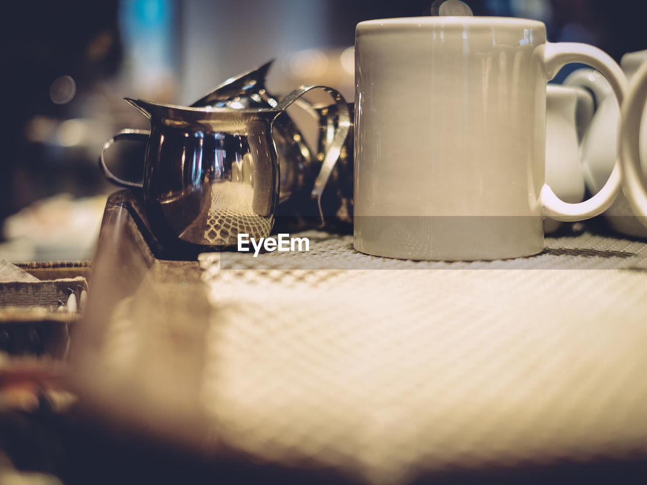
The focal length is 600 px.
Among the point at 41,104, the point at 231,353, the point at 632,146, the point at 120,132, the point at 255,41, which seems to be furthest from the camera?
the point at 255,41

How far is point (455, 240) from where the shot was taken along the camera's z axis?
0.35 m

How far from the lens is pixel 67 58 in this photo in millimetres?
2364

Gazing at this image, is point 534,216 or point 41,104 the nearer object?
point 534,216

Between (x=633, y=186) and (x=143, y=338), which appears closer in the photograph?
(x=143, y=338)

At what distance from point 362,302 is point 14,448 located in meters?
0.16

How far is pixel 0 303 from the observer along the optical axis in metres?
0.39

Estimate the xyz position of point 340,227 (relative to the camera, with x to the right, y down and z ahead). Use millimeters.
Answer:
(14, -12, 484)

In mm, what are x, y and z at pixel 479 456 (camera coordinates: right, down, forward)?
(59, 81, 225)

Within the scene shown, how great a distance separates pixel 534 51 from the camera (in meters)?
0.35

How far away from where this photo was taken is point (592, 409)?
0.79 ft

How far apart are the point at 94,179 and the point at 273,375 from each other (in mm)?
2209

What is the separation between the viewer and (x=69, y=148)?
2236 mm

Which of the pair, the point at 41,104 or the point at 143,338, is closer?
the point at 143,338

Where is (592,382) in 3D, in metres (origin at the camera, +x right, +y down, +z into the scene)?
(0.11, 0.06, 0.25)

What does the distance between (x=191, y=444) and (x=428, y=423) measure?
9 cm

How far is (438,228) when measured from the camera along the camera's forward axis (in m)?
0.35

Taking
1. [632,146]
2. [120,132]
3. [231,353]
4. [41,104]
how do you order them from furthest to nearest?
[41,104] > [120,132] > [632,146] > [231,353]

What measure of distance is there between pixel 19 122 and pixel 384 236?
7.19 ft

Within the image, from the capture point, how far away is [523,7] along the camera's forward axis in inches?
73.4

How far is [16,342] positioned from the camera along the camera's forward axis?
0.99 feet

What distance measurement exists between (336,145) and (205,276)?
17cm
